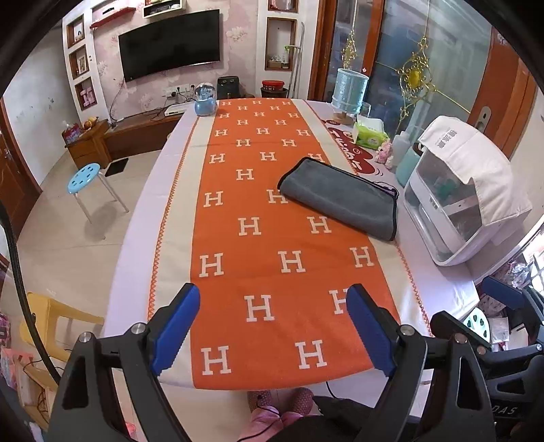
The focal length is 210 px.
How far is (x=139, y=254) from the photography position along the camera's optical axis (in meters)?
0.377

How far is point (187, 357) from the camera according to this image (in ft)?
0.889

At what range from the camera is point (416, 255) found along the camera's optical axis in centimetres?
41.2

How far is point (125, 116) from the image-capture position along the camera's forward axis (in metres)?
1.815

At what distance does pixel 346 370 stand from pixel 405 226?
38.4 cm

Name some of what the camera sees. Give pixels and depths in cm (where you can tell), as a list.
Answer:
- table [136, 217]: 43.7 cm
- white appliance [465, 197]
- orange runner [265, 238]: 42.2 cm

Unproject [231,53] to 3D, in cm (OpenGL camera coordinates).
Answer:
(-41.3, 182.4, -155.7)

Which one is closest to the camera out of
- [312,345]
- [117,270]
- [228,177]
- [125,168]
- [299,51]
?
[312,345]

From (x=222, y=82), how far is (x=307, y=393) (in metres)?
2.478

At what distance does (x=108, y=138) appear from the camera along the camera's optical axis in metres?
1.655

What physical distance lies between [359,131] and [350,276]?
56.2cm

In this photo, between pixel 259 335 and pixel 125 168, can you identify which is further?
pixel 125 168

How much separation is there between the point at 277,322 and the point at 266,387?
111mm

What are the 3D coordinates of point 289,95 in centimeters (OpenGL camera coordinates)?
(19.1, 139.5, -183.2)

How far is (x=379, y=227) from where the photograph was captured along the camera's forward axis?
425 millimetres

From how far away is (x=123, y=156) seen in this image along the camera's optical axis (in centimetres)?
189.3

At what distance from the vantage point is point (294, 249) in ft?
1.339

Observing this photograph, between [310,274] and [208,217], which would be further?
[208,217]
